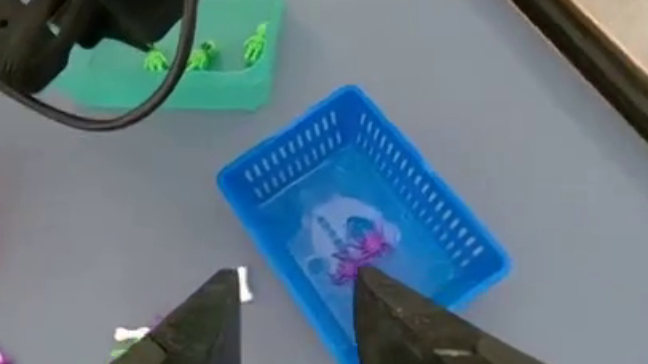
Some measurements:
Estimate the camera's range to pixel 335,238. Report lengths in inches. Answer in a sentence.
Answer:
The camera is separated from pixel 335,238 by 14.6 inches.
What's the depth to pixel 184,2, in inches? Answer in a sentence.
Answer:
Seen from the camera, pixel 184,2 lies at a depth of 10.4 inches.
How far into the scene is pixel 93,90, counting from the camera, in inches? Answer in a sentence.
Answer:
Pixel 93,90 has a depth from the camera of 15.9 inches.
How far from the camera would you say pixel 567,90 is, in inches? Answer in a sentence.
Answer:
The distance between the lens and pixel 567,90 is 15.8 inches.
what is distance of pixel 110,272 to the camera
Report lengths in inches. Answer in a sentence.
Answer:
The distance between the lens and pixel 110,272 is 14.8 inches.
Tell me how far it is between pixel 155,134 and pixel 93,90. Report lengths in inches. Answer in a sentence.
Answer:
The real-world distance between pixel 155,134 and pixel 93,90 is approximately 2.4 inches.
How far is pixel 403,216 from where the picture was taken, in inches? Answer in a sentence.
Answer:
Looking through the camera, pixel 403,216 is about 14.7 inches away.
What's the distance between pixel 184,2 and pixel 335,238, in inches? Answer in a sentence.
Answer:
Taking depth into account, pixel 184,2 and pixel 335,238 are 7.4 inches apart.
